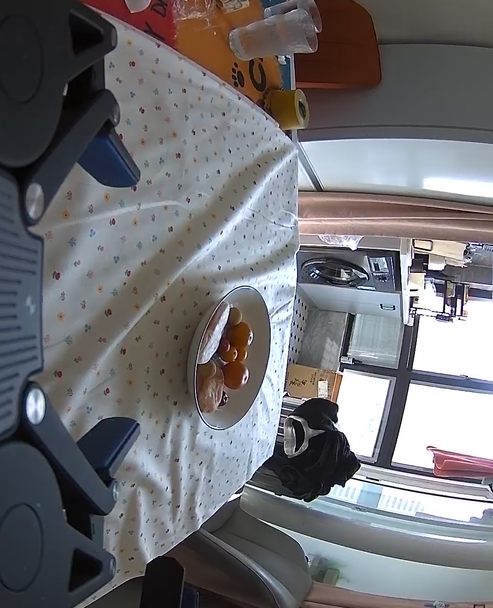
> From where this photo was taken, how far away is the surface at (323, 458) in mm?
about 1330 mm
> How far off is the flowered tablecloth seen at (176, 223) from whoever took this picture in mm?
about 399 mm
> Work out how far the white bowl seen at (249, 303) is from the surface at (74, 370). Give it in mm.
about 292 mm
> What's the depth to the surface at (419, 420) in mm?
about 2595 mm
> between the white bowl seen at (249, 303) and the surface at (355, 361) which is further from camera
the surface at (355, 361)
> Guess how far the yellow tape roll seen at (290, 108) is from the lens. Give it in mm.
about 574 mm
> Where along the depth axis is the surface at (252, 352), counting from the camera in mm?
about 566 mm
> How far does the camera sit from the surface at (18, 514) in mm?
about 46 mm
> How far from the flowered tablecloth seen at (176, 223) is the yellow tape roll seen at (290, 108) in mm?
about 361 mm
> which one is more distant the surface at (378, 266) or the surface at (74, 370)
the surface at (378, 266)
